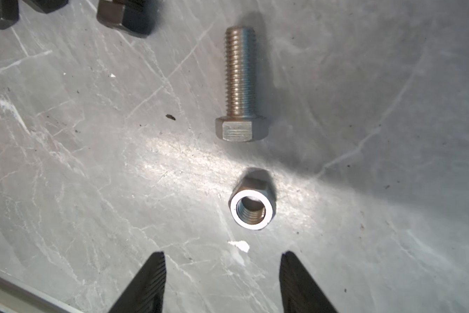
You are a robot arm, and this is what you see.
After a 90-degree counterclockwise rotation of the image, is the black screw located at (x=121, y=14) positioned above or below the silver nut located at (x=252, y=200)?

below

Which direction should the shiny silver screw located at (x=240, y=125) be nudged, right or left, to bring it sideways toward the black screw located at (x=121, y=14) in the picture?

left

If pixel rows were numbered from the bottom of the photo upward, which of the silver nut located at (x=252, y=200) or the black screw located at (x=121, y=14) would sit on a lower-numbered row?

the silver nut

